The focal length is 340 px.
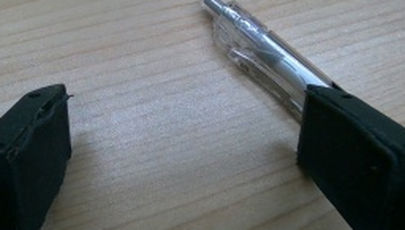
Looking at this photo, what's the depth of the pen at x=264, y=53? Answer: 0.116 meters.
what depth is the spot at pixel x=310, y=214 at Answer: 0.105 meters.
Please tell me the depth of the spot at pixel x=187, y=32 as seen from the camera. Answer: 0.127 meters.
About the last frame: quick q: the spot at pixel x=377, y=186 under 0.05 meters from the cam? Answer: No.
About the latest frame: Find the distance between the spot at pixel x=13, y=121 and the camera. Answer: 0.067 meters.
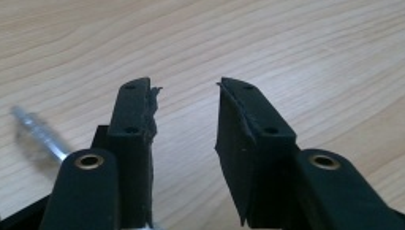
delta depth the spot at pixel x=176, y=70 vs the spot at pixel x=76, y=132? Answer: 0.026 meters.
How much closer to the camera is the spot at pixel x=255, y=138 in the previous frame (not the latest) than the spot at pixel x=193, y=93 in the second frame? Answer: 0.062 meters.
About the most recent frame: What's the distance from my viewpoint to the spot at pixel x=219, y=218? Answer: 0.143 meters.
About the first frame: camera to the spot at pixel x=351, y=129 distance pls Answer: 0.077 meters.
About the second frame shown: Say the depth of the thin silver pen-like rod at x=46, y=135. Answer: 0.141 meters.
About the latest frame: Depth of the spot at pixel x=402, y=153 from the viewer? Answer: 0.168 meters.
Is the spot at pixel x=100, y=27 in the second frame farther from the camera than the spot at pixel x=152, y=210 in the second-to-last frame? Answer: Yes.
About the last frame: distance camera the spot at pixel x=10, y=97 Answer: 0.160 meters.
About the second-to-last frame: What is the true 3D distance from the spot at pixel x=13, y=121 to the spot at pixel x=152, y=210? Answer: 0.047 meters.
